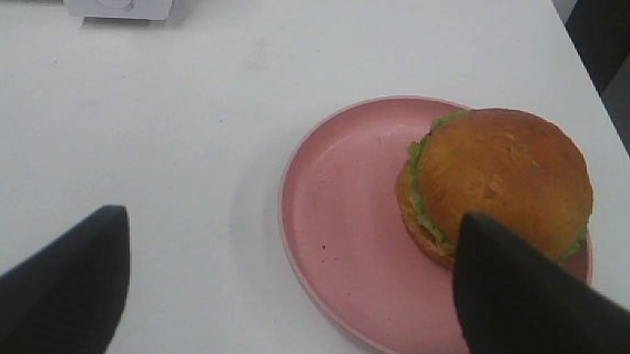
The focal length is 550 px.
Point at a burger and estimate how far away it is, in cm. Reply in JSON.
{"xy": [498, 184], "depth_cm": 31.3}
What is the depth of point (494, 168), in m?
0.318
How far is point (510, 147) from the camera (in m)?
0.323
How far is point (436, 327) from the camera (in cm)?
34.1
